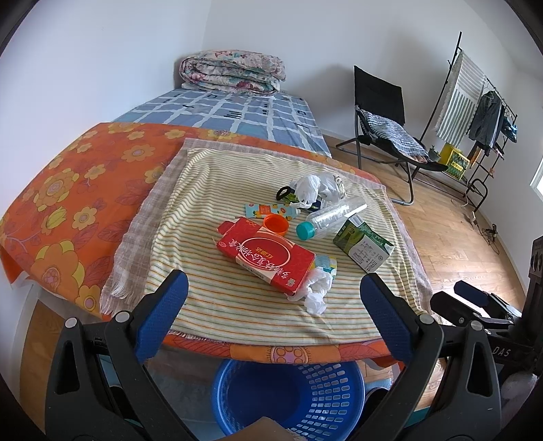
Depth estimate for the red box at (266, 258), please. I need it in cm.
I'd say 30.0 cm.
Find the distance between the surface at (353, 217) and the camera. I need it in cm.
37.4 cm or so.
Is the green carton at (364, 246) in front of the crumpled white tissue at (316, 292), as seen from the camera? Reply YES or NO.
NO
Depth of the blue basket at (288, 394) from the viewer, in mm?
407 mm.
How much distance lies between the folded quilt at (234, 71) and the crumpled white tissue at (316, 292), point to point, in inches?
It comes to 56.0 in.
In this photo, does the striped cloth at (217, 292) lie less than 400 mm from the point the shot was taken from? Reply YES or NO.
YES
